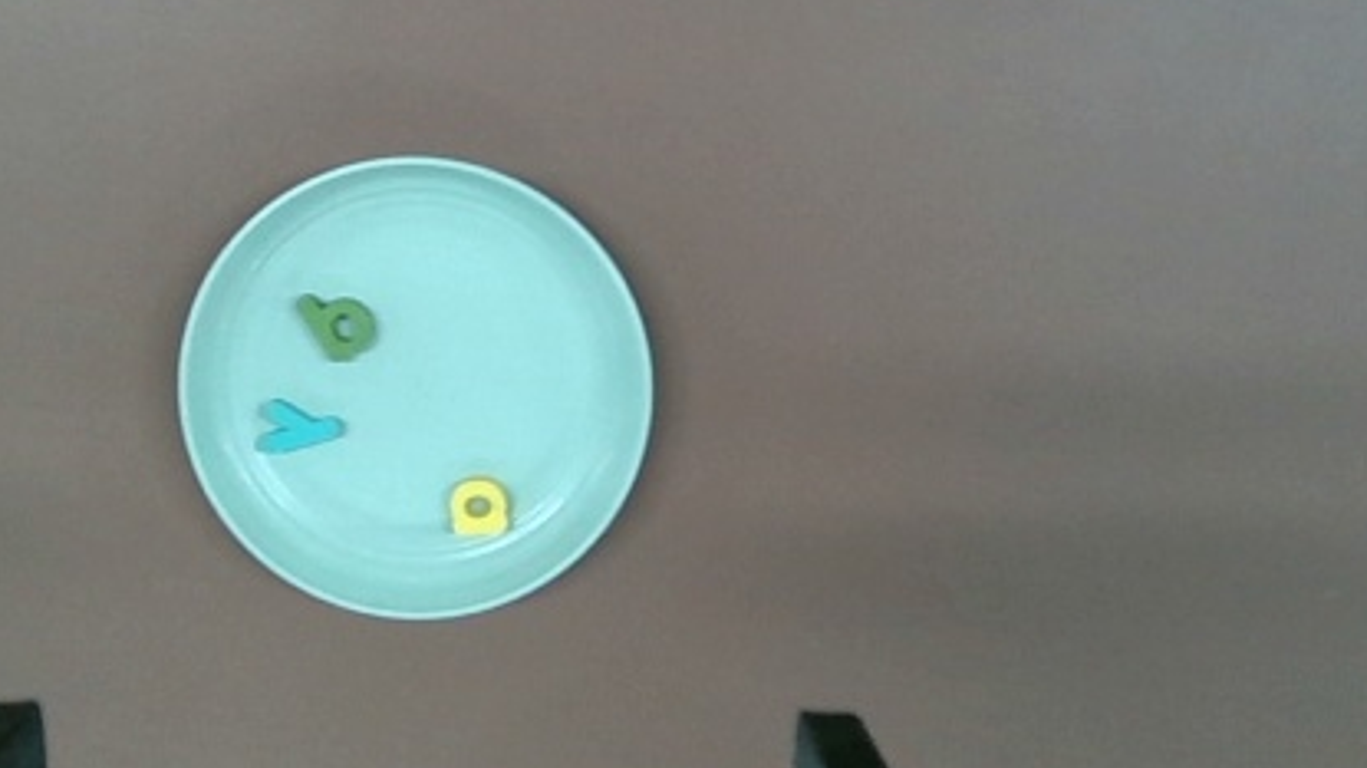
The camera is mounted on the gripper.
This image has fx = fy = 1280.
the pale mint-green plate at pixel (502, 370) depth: 55.3 cm.
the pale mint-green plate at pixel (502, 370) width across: 19.7 cm.
